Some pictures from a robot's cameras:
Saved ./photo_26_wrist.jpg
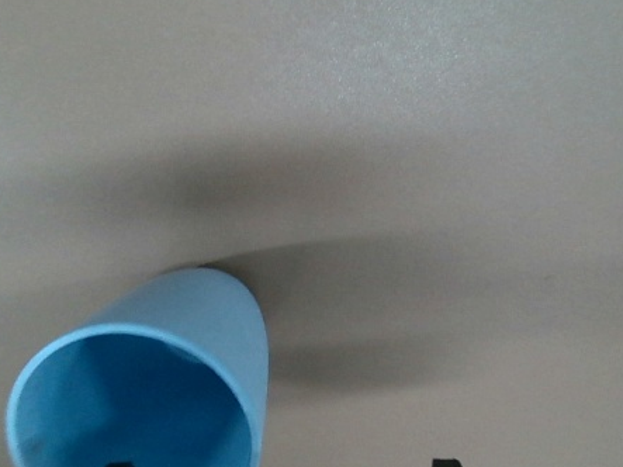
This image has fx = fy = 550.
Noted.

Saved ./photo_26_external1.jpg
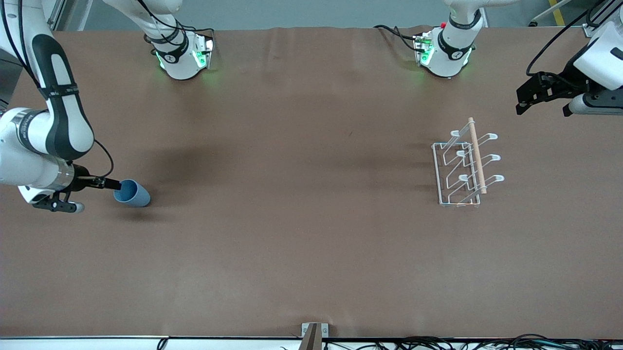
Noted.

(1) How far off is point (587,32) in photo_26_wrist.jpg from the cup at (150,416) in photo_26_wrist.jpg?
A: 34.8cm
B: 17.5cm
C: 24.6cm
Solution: C
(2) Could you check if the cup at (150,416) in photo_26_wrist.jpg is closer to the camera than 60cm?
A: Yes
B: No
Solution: A
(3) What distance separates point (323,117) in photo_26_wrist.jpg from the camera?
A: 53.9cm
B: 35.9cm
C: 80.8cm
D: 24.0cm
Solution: D
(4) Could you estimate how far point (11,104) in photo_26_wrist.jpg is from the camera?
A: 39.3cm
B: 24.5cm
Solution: B
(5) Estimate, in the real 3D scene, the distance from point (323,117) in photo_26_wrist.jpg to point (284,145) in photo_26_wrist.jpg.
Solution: 2.0cm.
